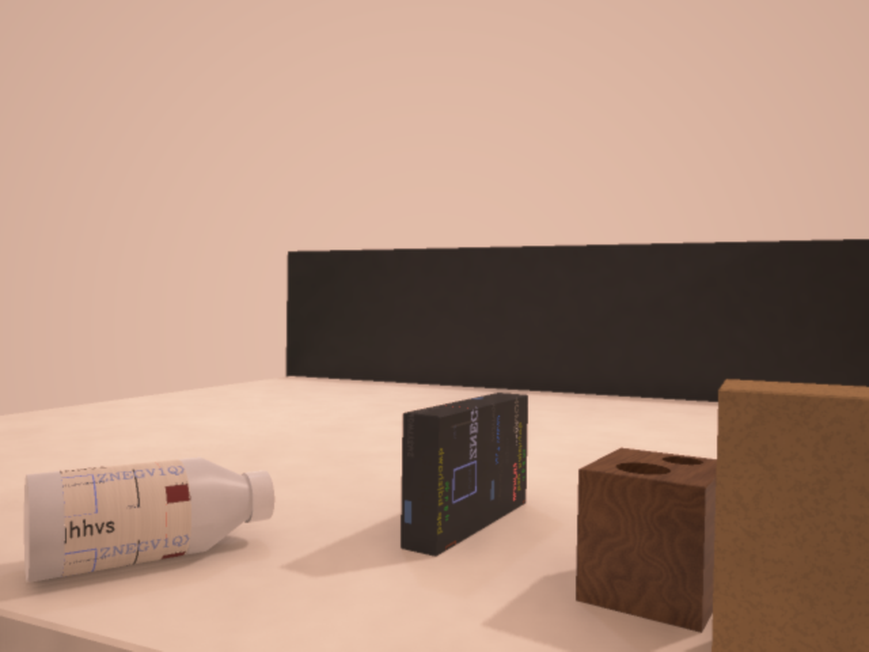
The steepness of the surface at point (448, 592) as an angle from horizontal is 0°.
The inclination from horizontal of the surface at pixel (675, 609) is 90°.
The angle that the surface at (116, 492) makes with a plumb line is 42°.
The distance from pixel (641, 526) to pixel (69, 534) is 0.279 m.
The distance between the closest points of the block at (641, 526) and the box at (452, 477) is 0.088 m.
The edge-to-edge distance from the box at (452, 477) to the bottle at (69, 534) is 0.076 m.
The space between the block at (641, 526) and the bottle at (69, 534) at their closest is 0.181 m.
